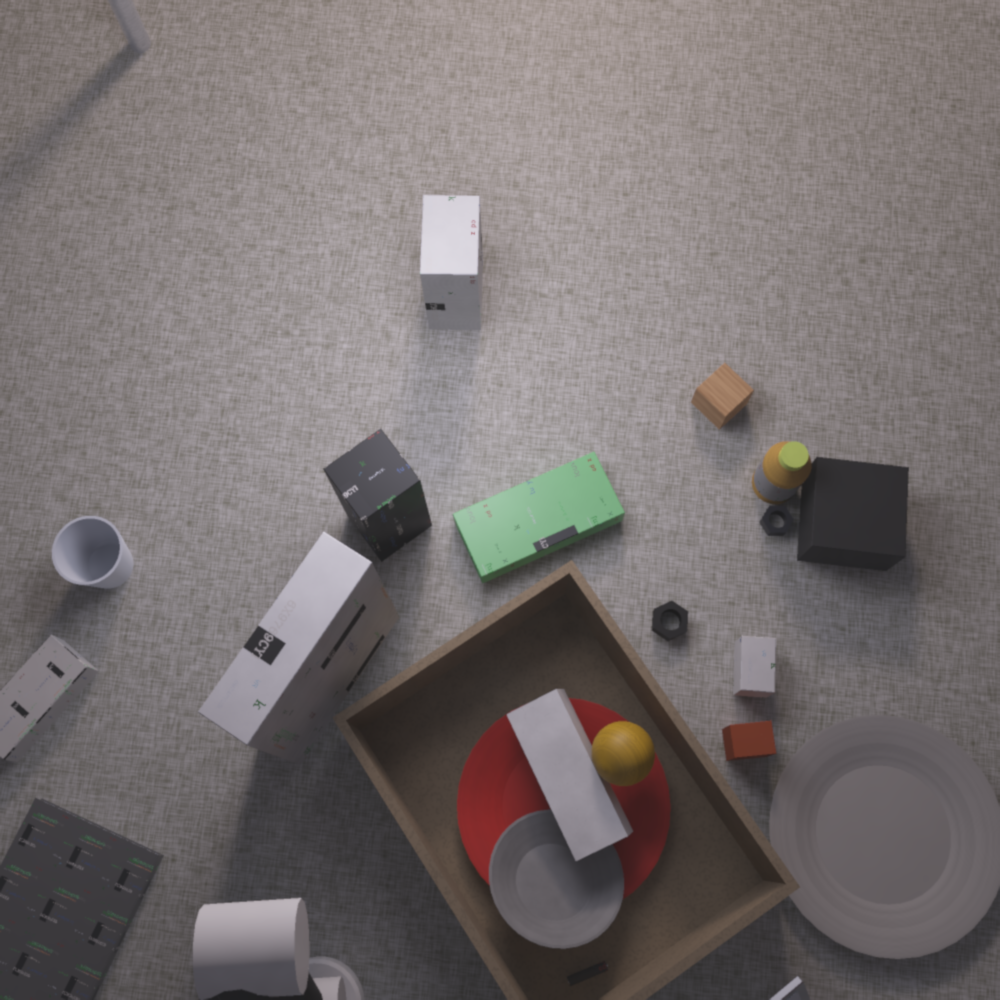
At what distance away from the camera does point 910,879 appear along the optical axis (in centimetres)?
133.7

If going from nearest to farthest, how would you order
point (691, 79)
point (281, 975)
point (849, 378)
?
point (281, 975) → point (849, 378) → point (691, 79)

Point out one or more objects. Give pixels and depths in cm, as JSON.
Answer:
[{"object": "plate", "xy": [888, 836], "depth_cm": 134.9}]

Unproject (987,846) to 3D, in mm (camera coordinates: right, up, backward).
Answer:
(527, -374, -1334)

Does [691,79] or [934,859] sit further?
[691,79]

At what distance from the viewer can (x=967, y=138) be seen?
5.185 feet

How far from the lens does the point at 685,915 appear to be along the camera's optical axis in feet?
4.365

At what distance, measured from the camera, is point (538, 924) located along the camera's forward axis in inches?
50.68

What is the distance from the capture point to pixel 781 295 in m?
1.525

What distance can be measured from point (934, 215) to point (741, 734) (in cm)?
71.0

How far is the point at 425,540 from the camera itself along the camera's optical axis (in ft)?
4.749

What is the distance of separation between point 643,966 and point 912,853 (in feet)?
1.043

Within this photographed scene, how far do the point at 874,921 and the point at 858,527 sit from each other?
0.423m

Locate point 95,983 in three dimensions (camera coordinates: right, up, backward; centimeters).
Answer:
(-42.7, -51.0, -130.3)

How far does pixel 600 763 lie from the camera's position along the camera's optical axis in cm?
127.9

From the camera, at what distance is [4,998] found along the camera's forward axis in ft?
4.266

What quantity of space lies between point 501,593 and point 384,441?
25.6 cm

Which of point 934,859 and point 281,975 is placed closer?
point 281,975
